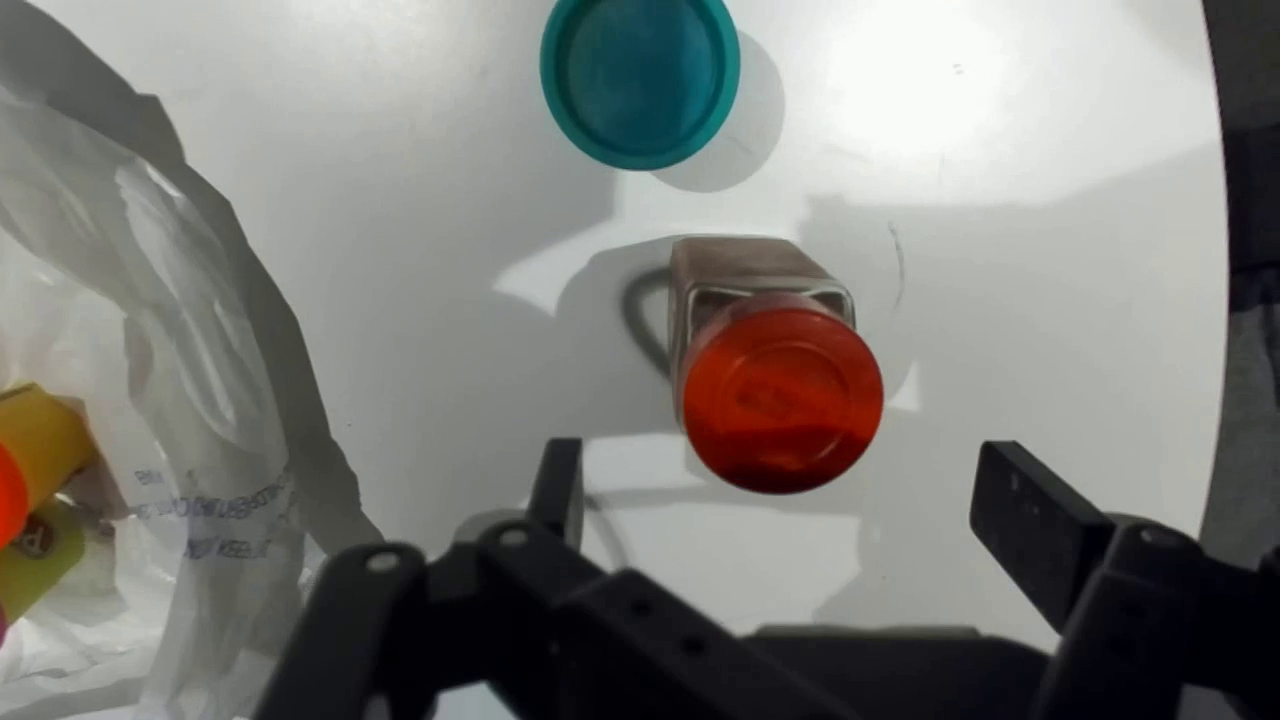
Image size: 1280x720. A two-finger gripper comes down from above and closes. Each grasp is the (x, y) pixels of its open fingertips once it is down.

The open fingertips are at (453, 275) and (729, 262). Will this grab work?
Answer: No

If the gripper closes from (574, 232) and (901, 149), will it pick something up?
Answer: No

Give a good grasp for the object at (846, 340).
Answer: [[632, 358], [891, 358]]

